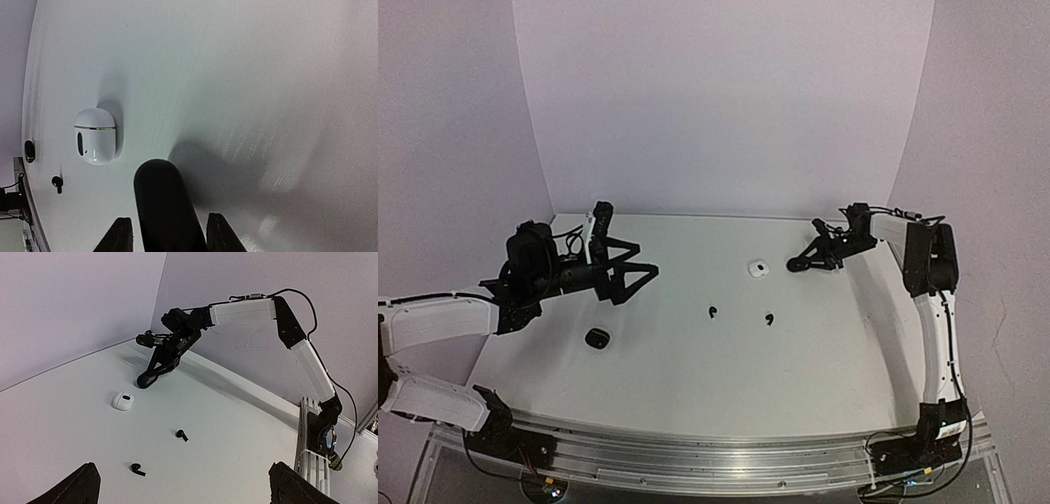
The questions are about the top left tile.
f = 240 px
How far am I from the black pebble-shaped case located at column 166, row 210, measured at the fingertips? 0.5 in.
